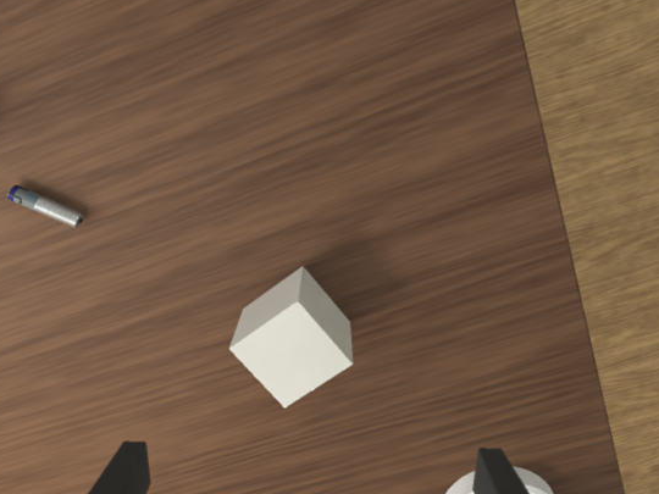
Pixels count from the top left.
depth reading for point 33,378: 15 in
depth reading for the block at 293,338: 12 in
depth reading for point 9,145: 12 in
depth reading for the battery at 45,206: 13 in
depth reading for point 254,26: 11 in
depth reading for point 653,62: 46 in
